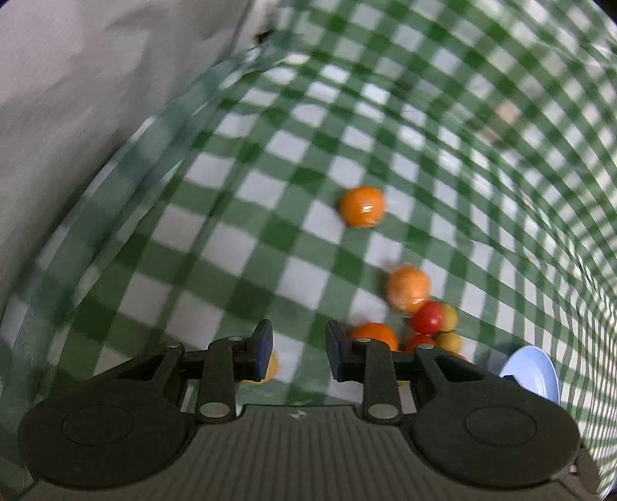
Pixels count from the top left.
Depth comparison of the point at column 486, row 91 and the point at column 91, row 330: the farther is the point at column 486, row 91.
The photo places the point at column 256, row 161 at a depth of 0.231 metres.
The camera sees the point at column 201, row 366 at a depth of 0.088 metres.
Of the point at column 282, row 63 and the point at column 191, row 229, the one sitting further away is the point at column 282, row 63.
